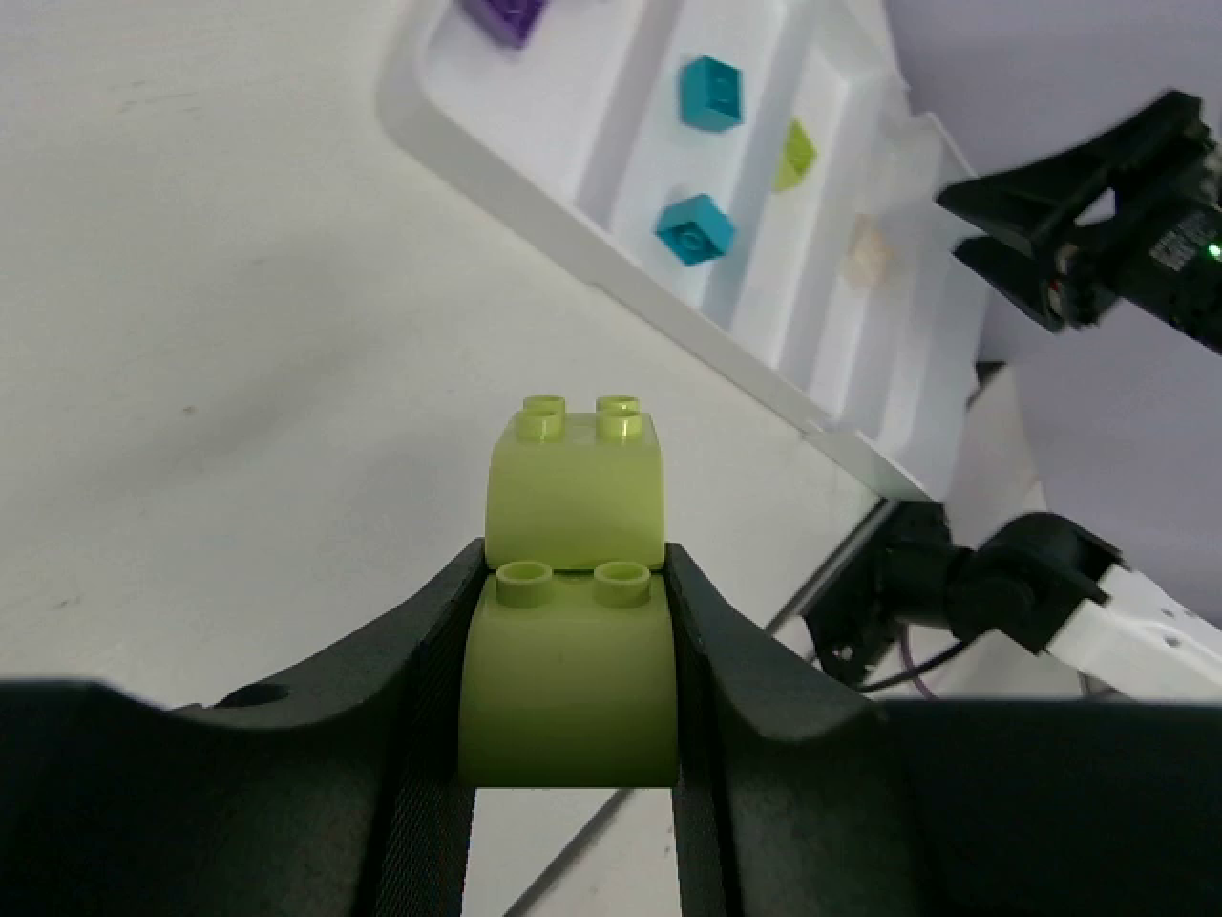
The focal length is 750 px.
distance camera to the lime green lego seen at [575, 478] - 13.3 cm
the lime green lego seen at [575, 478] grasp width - 3.0 cm
